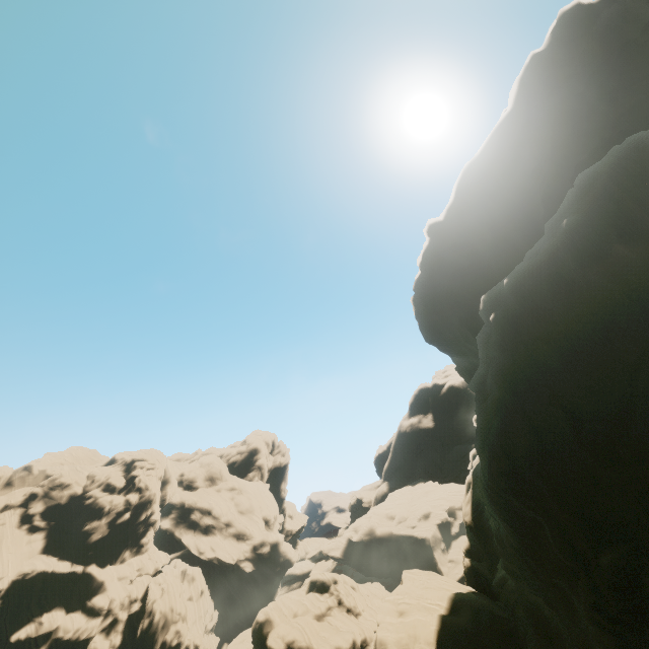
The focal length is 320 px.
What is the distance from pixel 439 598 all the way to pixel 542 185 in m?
32.9

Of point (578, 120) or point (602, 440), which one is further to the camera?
point (578, 120)

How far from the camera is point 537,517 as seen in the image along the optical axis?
1189 cm

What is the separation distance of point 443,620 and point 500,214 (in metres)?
33.1

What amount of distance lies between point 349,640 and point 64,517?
50.3m

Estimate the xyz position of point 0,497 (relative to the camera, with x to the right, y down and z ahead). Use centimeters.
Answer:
(-5357, 2859, 5366)

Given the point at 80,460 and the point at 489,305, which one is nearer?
the point at 489,305

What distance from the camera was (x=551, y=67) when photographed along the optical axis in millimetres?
27984

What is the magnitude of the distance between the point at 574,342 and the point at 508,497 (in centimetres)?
632

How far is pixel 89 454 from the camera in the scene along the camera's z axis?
252 feet

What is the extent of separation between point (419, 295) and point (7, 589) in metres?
67.3

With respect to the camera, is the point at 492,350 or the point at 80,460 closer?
the point at 492,350

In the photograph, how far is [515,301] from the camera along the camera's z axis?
12.8 metres

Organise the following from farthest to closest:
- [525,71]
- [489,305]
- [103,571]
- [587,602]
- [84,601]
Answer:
[103,571] > [84,601] > [525,71] > [489,305] > [587,602]

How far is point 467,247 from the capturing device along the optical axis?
36406 mm

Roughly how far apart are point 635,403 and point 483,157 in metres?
28.8

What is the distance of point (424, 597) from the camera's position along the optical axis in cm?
2430

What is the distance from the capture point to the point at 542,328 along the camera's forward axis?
11.9 meters

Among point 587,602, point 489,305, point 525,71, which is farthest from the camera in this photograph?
point 525,71

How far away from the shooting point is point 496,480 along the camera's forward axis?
12.4 metres

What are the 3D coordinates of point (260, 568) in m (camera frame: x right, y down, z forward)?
(-13.52, 51.20, 68.12)

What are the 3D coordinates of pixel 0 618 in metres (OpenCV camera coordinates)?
(-41.34, 37.46, 41.41)

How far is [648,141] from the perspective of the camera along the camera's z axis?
11.4 metres
